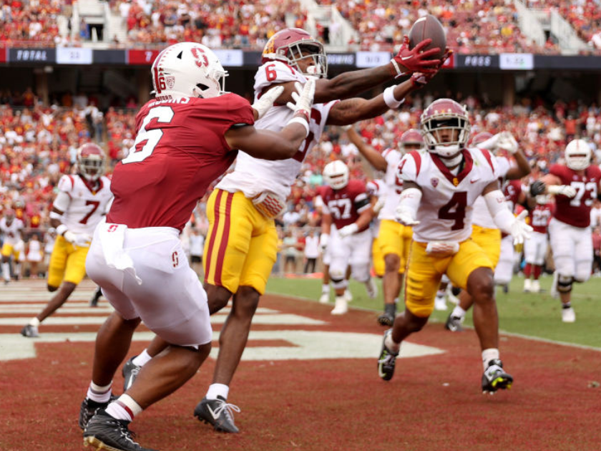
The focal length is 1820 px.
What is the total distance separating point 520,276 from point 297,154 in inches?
1402

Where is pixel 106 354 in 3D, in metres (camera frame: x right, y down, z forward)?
(-0.90, 0.60, 8.42)

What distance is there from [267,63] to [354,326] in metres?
9.51

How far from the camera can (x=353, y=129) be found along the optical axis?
15333 millimetres

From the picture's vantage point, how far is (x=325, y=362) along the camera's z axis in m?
13.7

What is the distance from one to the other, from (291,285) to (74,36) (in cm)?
2870

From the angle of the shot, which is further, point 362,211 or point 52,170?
point 52,170

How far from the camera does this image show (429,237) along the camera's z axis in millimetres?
11962

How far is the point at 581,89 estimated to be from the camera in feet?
234

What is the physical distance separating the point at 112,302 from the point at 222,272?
2.07m

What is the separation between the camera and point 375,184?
25523mm

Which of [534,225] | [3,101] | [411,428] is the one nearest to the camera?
[411,428]

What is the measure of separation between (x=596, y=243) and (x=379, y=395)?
3920 cm

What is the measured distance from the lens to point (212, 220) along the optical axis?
408 inches

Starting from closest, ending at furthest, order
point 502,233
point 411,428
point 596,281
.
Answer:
1. point 411,428
2. point 502,233
3. point 596,281

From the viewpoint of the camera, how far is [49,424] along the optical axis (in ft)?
29.7

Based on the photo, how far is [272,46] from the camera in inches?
417

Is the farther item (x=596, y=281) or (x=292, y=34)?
(x=596, y=281)

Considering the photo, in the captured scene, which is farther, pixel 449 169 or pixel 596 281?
pixel 596 281

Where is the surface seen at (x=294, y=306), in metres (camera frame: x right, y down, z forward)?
(-0.09, 1.15, 25.81)

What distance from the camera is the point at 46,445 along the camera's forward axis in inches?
321

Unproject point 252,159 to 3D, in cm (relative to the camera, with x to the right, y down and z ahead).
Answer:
(-28, -38, 1059)

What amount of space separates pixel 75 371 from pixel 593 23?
2320 inches
